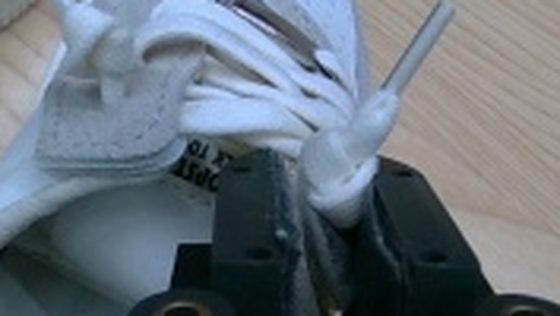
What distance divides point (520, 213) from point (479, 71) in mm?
46

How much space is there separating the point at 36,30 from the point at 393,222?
128mm

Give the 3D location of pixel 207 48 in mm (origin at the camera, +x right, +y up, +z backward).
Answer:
(-12, 18, -117)

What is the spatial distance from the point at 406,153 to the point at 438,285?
4.61 inches

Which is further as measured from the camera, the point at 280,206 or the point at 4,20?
the point at 4,20

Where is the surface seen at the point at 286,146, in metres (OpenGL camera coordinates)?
(0.001, 0.002, -0.112)

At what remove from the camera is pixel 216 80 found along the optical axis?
0.115 meters

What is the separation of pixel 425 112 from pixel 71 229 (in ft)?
0.378

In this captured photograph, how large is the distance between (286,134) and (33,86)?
0.087 metres

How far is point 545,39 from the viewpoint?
0.734 feet

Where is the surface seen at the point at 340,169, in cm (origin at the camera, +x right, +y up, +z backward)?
(0.9, -0.2, -9.9)

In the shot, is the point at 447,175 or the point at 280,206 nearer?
the point at 280,206

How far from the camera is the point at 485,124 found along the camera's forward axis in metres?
0.201

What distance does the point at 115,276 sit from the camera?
0.382 feet

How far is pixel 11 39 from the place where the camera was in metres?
0.175

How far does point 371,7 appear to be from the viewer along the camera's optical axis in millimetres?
211

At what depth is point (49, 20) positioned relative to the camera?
181 mm

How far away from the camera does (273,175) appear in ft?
0.313

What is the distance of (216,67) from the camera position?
0.384 feet
